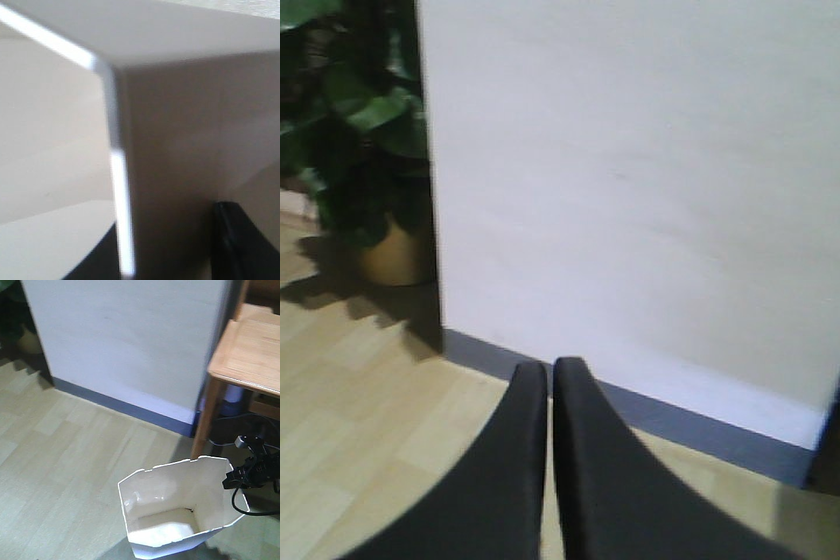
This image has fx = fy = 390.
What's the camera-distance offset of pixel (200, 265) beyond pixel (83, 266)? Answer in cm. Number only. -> 2.1
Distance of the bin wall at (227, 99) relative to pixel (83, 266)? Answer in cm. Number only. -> 4.7
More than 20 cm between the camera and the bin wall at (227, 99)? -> No
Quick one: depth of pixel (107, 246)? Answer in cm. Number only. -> 8.6
